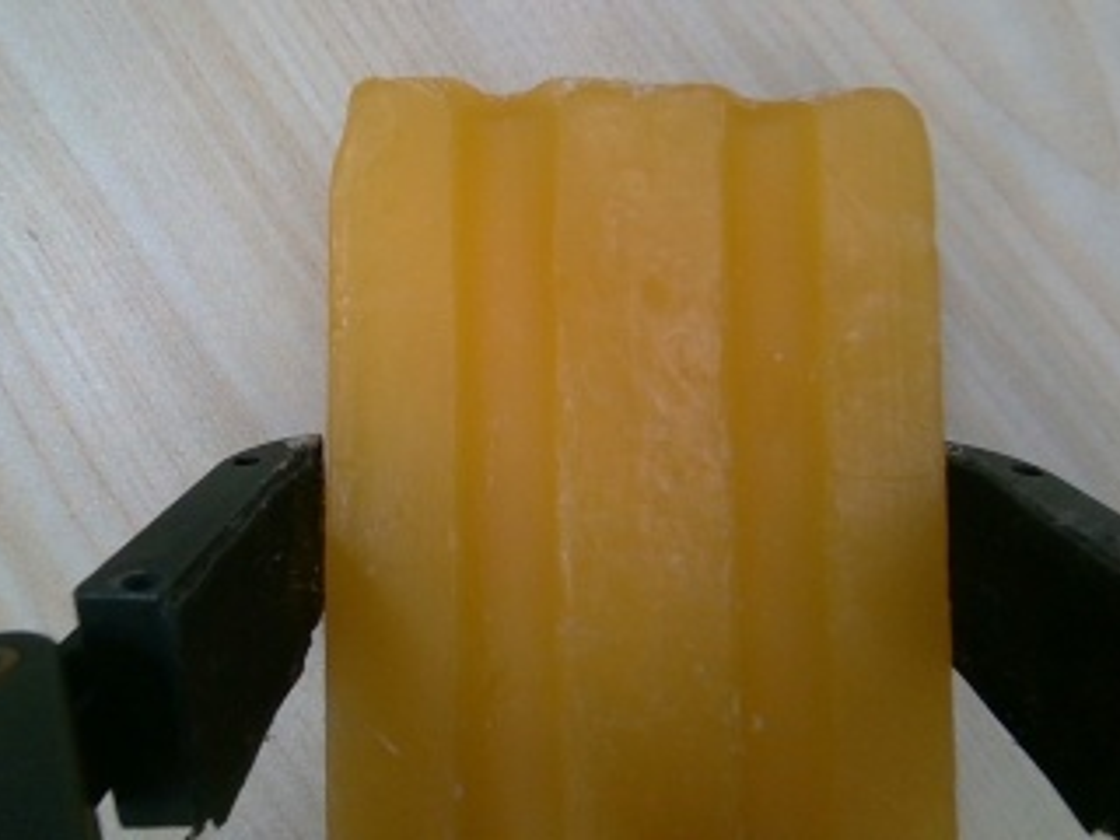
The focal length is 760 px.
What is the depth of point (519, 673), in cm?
7.5
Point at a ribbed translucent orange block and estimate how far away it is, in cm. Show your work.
Location: (635, 586)
Opposite edges: (330, 460), (943, 460)
Size in the image = 943 − 330 = 613 px
Actual size ≈ 6.2 cm
Depth = focal length × actual size ÷ size in the image = 760 × 6.2 ÷ 613 = 7.7 cm
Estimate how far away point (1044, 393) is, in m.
0.119
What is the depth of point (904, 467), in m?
0.076
